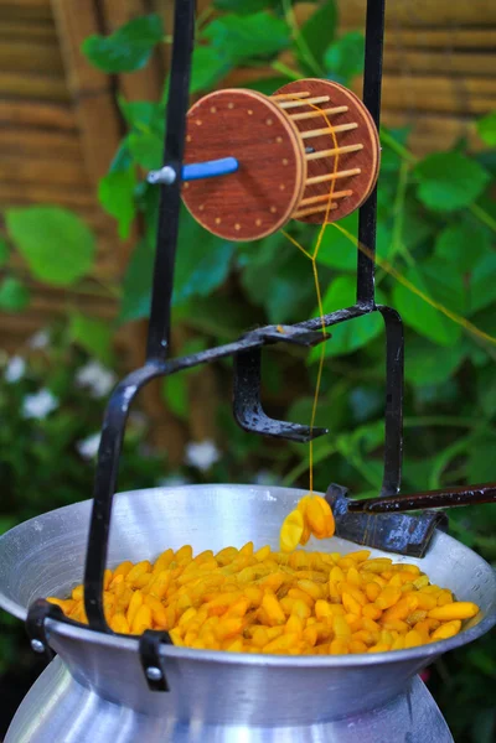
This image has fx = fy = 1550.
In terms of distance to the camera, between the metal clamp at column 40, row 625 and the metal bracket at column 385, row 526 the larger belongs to the metal bracket.
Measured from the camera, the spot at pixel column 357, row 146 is 125 centimetres away.
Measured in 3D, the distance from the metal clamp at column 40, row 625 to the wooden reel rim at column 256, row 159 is 38 centimetres.
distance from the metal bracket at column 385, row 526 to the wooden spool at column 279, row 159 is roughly 38 centimetres
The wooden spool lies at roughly 115 centimetres from the camera.
